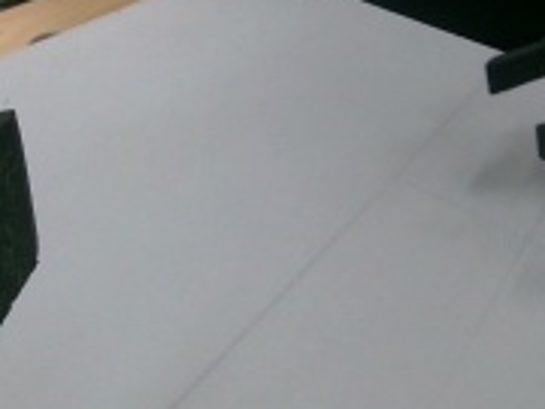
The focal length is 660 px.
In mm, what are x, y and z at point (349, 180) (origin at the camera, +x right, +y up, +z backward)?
(50, 16, -426)

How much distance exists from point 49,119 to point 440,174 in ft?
0.866

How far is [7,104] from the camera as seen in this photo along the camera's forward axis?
442 mm

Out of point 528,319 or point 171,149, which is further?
point 171,149

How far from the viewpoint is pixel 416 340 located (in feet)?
1.080

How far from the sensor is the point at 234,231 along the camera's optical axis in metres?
0.375

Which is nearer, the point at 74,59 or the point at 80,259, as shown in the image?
the point at 80,259

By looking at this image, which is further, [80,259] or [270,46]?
[270,46]

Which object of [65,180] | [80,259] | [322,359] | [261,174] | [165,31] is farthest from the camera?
[165,31]

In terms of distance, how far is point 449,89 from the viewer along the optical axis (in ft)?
1.790

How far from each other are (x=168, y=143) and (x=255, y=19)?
0.734 feet

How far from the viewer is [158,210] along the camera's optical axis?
1.246 ft

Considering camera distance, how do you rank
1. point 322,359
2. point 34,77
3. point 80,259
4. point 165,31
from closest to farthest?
1. point 322,359
2. point 80,259
3. point 34,77
4. point 165,31

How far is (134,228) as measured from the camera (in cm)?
36.5

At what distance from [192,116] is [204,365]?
0.691ft

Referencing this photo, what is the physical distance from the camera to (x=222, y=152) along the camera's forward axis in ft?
1.416

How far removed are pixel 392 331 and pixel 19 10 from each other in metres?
0.471

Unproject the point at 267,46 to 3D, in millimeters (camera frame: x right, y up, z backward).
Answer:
(-4, 135, -563)

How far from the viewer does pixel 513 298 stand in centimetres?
36.0

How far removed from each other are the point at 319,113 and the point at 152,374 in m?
0.255

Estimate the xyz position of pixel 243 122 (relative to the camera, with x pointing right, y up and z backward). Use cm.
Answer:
(-2.0, 5.8, -46.3)

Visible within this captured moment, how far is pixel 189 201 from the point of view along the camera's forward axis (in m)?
0.390

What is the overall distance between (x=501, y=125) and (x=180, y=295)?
0.304 m
